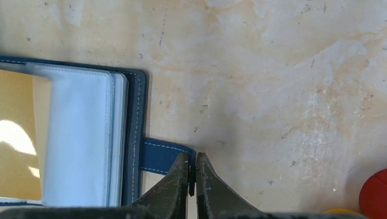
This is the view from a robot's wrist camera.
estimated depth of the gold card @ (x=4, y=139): 16 cm
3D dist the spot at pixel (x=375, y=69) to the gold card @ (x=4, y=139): 22 cm
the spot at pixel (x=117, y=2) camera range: 16 cm
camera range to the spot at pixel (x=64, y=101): 16 cm
